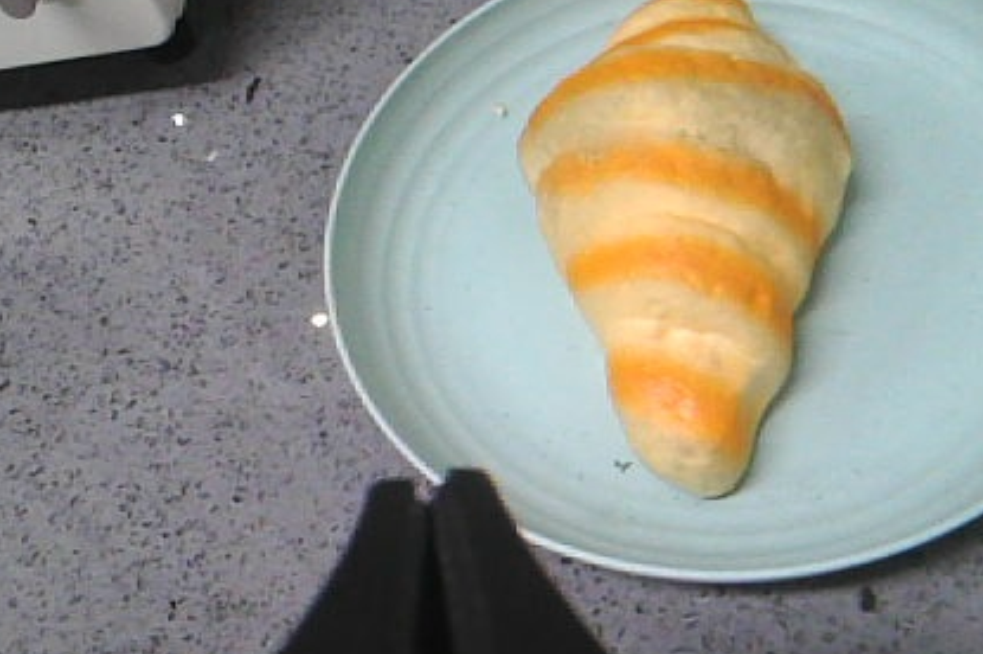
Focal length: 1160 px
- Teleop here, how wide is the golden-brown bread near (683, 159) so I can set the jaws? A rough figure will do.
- About 7 cm, judging by the image.
